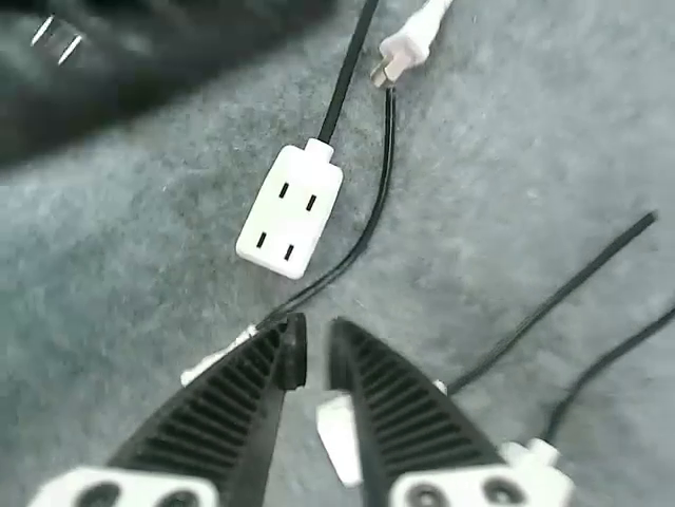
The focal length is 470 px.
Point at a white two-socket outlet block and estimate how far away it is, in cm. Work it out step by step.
Location: (290, 211)
Endpoints: (266, 267), (321, 142)
Size in pixels = √((321 - 266)² + (267 - 142)²) = 137 px
Real size ≈ 5.7 cm
Depth = focal length · real size / size in pixels = 470 · 5.7 / 137 = 19.6 cm
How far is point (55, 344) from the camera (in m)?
0.20
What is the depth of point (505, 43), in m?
0.21
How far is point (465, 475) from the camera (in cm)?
7.1
